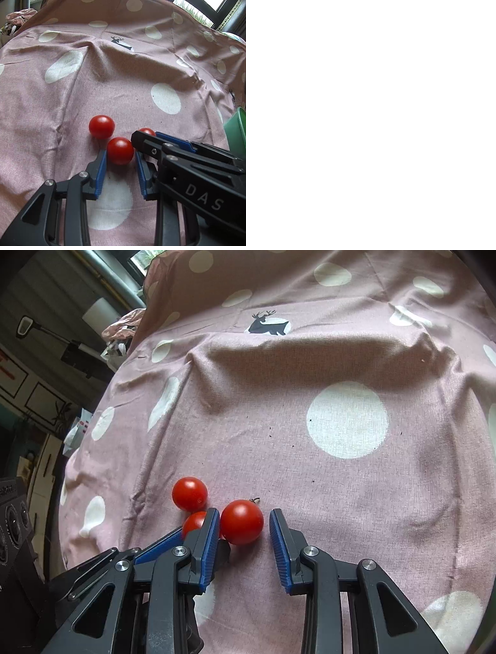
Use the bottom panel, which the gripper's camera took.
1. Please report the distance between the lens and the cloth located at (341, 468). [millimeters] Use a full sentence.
Measured from the camera, the cloth located at (341, 468) is 128 mm away.
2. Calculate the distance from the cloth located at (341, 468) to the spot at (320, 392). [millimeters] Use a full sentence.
The real-world distance between the cloth located at (341, 468) and the spot at (320, 392) is approximately 71 mm.
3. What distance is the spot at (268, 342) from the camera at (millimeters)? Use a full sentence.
The photo places the spot at (268, 342) at a depth of 166 mm.
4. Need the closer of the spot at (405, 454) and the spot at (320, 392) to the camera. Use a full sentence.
Of the two, the spot at (405, 454) and the spot at (320, 392), the one nearest the camera is the spot at (405, 454).
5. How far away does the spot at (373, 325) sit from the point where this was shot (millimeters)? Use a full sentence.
The depth of the spot at (373, 325) is 165 mm.
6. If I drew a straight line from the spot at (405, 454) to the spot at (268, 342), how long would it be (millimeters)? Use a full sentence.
Measured point to point, the spot at (405, 454) and the spot at (268, 342) are 151 mm apart.
